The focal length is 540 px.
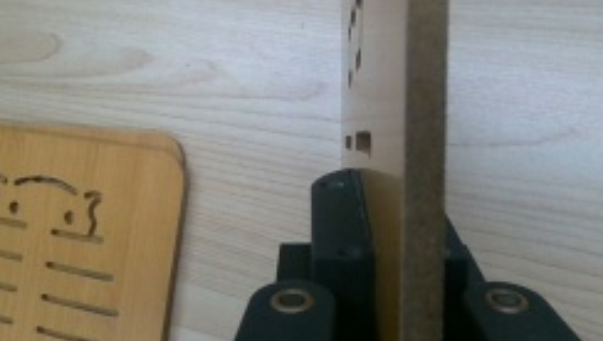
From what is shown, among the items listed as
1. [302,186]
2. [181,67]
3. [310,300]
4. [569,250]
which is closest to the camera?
[310,300]

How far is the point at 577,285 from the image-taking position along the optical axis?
0.190 metres

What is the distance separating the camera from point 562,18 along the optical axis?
198 mm

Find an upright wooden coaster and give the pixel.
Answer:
(394, 48)

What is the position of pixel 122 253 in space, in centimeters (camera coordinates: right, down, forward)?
(-7.8, 3.6, 23.7)

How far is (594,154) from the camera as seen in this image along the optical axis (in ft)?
0.630

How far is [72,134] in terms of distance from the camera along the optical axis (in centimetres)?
25.1

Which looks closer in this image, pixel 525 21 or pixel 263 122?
pixel 525 21

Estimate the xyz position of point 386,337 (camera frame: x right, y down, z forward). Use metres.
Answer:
(0.011, 0.021, 0.068)

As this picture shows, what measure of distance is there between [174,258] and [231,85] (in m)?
0.079

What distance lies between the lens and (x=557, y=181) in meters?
0.195

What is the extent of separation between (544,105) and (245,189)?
12.4 centimetres

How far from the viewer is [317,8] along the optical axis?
0.227 meters

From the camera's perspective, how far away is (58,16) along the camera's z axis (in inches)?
10.44

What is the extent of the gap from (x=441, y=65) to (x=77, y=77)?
0.237 m

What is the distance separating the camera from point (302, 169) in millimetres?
224

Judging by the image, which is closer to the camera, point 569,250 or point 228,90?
point 569,250

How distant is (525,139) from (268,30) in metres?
0.115
